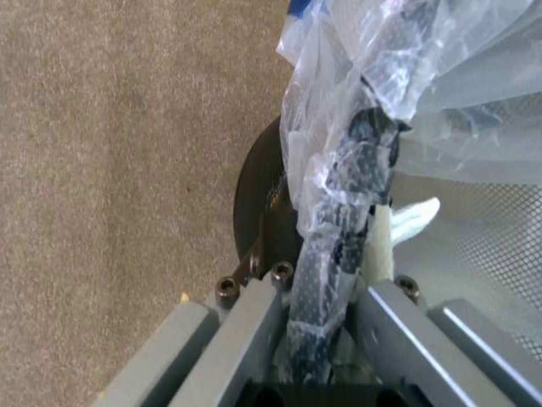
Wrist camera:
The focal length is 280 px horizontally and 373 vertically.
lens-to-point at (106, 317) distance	32.7 centimeters
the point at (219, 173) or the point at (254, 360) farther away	The point at (219, 173)
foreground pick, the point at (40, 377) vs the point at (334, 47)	The point at (334, 47)
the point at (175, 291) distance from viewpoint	35.4 centimeters
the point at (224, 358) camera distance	6.9 centimeters
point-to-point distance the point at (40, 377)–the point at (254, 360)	36.1 centimeters
